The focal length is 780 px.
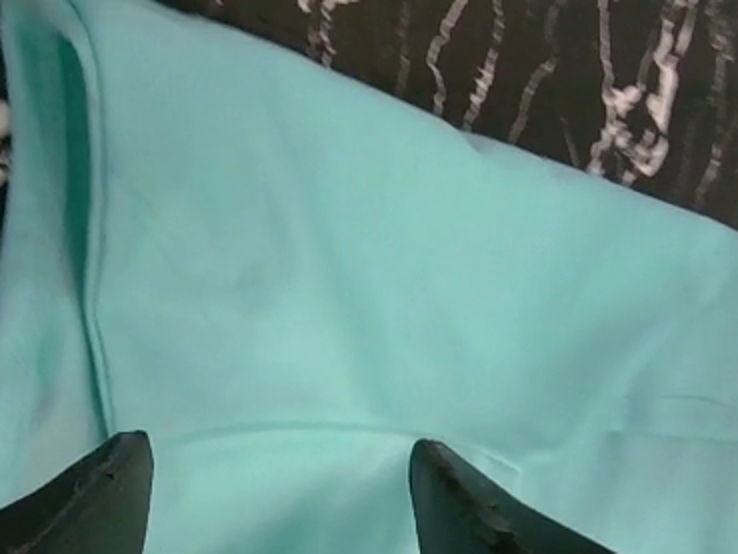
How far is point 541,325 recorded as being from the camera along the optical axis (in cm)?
34.0

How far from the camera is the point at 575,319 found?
0.357m

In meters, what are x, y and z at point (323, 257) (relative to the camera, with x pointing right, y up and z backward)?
(-0.015, 0.006, -0.257)

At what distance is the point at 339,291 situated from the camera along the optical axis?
0.263 metres

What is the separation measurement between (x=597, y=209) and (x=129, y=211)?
8.54 inches

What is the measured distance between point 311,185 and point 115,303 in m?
0.073

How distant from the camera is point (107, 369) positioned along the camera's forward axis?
20.9cm

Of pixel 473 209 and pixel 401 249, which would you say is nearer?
pixel 401 249

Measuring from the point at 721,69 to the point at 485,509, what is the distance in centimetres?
36.1

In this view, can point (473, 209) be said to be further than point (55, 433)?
Yes

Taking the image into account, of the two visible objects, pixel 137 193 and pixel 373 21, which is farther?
pixel 373 21

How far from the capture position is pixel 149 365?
0.218 metres

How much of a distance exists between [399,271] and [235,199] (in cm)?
7.4

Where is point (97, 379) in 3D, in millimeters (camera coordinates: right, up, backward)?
(-75, -28, -208)

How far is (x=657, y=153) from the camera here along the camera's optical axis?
0.383m

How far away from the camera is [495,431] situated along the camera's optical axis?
1.065 feet

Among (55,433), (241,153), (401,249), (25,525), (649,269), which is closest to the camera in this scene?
(25,525)

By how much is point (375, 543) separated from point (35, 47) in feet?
0.619

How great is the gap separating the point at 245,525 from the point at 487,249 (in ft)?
0.456

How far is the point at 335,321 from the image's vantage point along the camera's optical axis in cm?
26.3

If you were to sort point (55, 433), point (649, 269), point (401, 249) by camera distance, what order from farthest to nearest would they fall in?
point (649, 269)
point (401, 249)
point (55, 433)

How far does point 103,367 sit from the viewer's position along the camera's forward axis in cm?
20.7

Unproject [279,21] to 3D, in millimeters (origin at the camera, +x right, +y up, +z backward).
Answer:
(-27, 74, -234)
